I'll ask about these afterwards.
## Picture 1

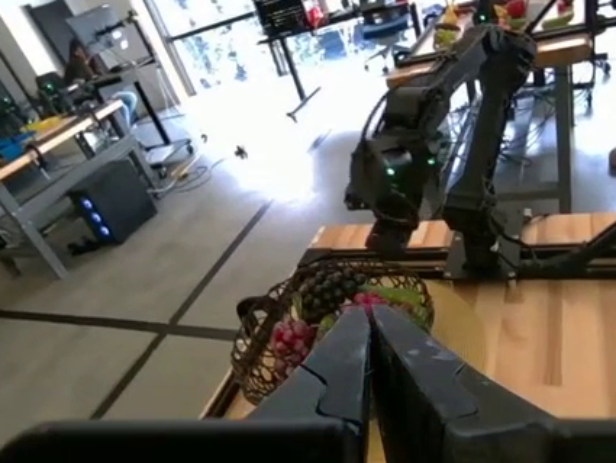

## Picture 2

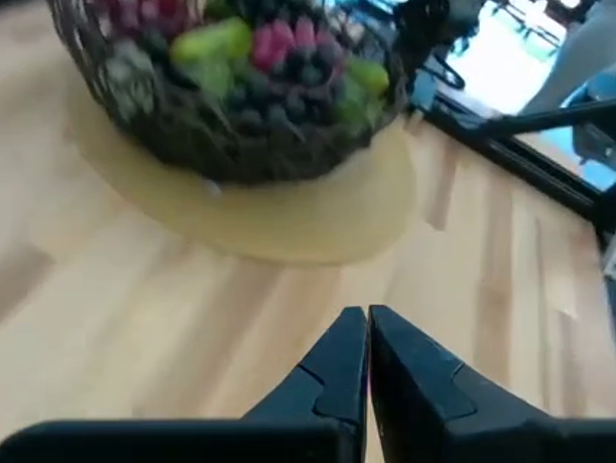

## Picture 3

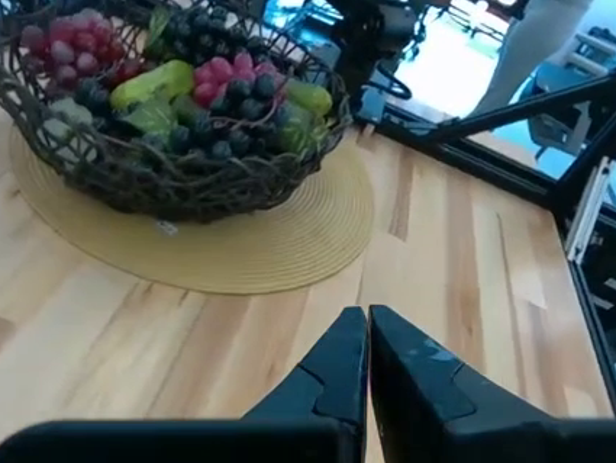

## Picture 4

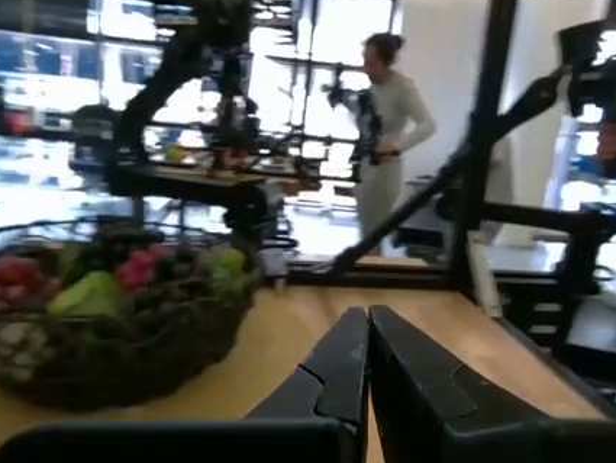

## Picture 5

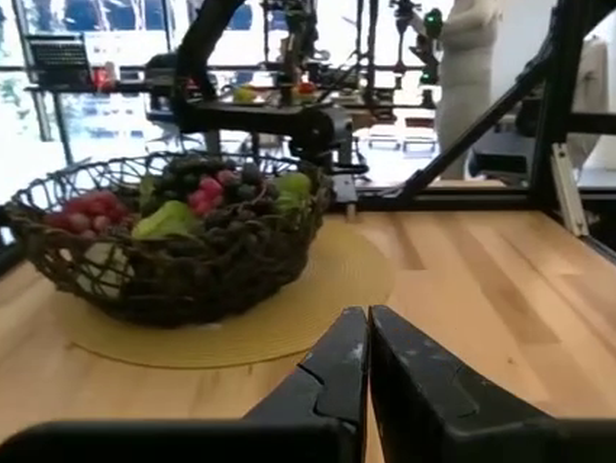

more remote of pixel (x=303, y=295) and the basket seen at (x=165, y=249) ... pixel (x=303, y=295)
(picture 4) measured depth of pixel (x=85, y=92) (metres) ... 3.89
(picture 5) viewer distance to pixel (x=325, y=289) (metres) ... 0.50
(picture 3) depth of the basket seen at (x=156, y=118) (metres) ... 0.36
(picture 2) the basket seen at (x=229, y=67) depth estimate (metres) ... 0.39
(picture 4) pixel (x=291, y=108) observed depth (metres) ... 3.49
